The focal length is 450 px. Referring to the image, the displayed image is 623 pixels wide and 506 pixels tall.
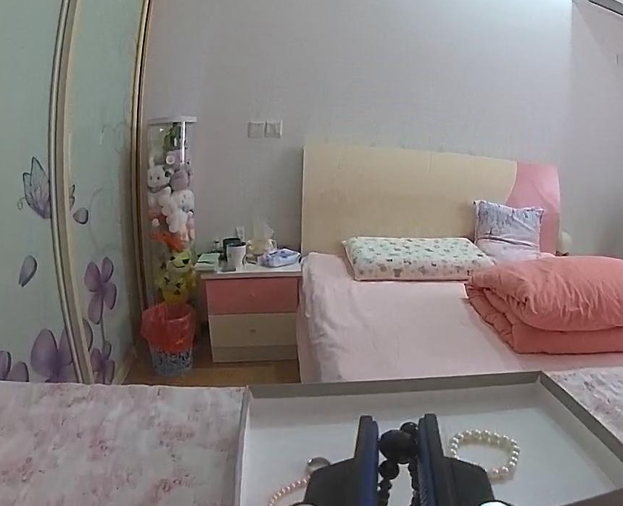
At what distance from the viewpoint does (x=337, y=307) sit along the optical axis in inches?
62.84

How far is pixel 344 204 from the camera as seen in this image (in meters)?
2.259

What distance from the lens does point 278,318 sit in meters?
2.053

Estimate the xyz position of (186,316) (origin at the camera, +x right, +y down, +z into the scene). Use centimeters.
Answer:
(-57.6, 27.1, 197.4)

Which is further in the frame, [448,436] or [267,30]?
[267,30]

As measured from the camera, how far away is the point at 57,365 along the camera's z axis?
4.411 feet

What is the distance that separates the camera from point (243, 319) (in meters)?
2.051

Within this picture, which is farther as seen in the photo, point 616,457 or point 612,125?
point 612,125

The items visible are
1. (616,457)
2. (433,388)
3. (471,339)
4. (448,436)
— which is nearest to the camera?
(616,457)

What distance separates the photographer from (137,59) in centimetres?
203.3

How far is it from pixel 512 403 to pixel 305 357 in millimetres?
1230

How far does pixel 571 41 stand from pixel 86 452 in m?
2.962

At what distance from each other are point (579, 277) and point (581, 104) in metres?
1.652

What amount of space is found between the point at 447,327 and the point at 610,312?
0.545 meters

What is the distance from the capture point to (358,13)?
2.132 metres

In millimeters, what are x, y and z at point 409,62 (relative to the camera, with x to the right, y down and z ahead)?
(475, -1034, 2201)

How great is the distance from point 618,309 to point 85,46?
2.117m

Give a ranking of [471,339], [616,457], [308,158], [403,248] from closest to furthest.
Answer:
[616,457] → [471,339] → [403,248] → [308,158]

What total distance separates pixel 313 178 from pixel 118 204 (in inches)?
38.18

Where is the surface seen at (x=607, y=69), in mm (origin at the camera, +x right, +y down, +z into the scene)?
(1797, -1276, 2237)

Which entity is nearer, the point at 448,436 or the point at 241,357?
the point at 448,436

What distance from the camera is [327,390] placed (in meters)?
0.423

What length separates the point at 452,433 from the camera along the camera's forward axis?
1.248ft
